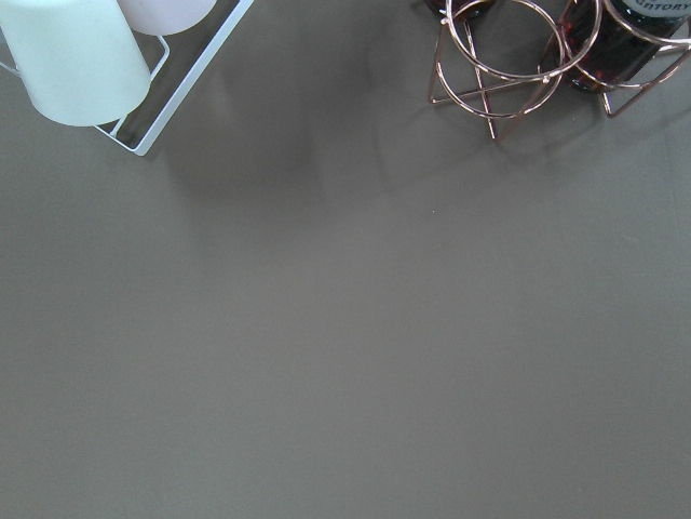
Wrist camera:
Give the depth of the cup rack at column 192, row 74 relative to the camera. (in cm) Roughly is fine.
41
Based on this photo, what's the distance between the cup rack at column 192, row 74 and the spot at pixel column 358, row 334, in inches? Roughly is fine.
10
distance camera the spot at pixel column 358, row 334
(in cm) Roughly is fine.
39
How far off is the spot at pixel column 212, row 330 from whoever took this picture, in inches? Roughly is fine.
16
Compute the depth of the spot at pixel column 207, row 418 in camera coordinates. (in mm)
396
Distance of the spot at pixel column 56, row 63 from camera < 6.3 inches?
No.
